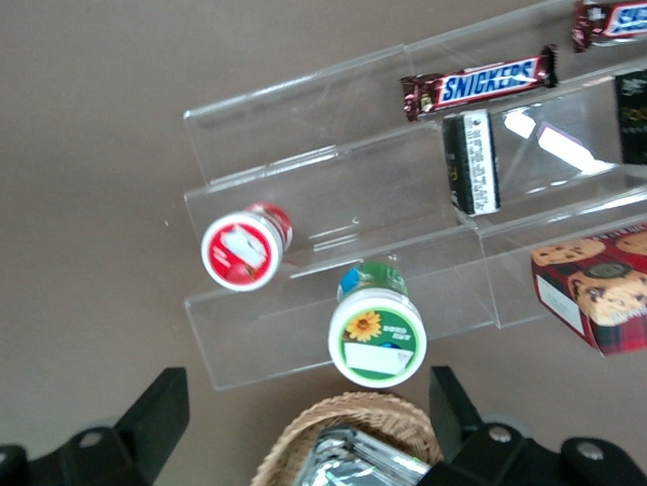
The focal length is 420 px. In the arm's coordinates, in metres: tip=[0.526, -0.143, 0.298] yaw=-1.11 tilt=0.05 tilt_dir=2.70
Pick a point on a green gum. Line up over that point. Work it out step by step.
Green gum: at (376, 329)
Going straight down, the gripper lands at: (334, 263)
Error right in the image ≈ 0.028 m
Error up in the image ≈ -0.015 m
Image right, in the arm's axes = (cos(yaw), sin(yaw)) = (cos(-1.11), sin(-1.11)) = (0.445, -0.896)
Image up, in the arm's axes = (-sin(yaw), cos(yaw)) = (0.896, 0.445)
Move = error right × image right + error up × image up = 0.028 × (0.445, -0.896) + (-0.015) × (0.896, 0.445) = (-0.001, -0.032) m
Goal = tip + move = (0.526, -0.143) + (-0.001, -0.032) = (0.525, -0.175) m
Distance to move = √((-0.001)² + (-0.032)²) = 0.032 m
Already lined up (within 0.02 m)? 0.032 ≥ 0.02, so no
